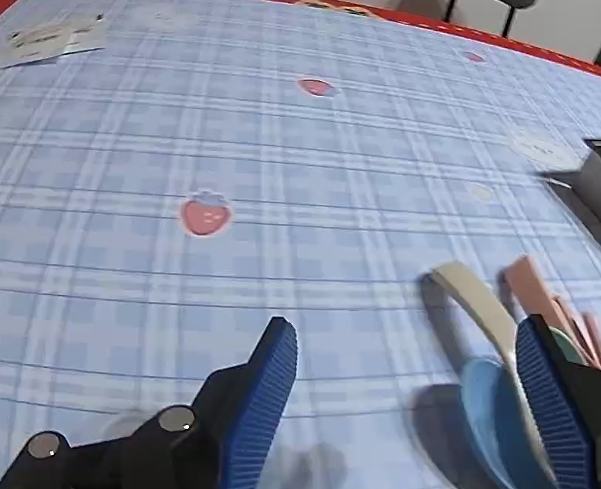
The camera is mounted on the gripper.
Query: Quick one: the blue spoon @ (486,402) nearer the lens than the blue checked tablecloth @ (254,147)?
1) Yes 2) No
Result: 1
Query: Quick one: the spot at pixel (297,157) nearer the lens than the cream spoon @ (471,302)?
1) No 2) Yes
Result: 1
Query: Quick one: the spot at pixel (11,188) nearer the lens than the spot at pixel (543,366)?
1) No 2) Yes
Result: 1
Query: Quick one: the spot at pixel (195,228) nearer the lens than the spot at pixel (90,330)?
1) Yes 2) No
Result: 2
Query: Quick one: the spot at pixel (92,397) nearer the lens than the pink spoon @ (532,286)?
1) Yes 2) No
Result: 1
Query: I want to know how far the pink spoon @ (532,286) is from the blue checked tablecloth @ (254,147).
1) 65 mm 2) 108 mm 3) 291 mm 4) 177 mm
Result: 4
Query: need distance the cream spoon @ (471,302) to the spot at pixel (92,397)
1) 164 mm 2) 68 mm 3) 106 mm
Result: 1
Query: What's the z-distance of the spot at pixel (456,306) from the camera?
1) 47 mm 2) 102 mm 3) 223 mm
Result: 3
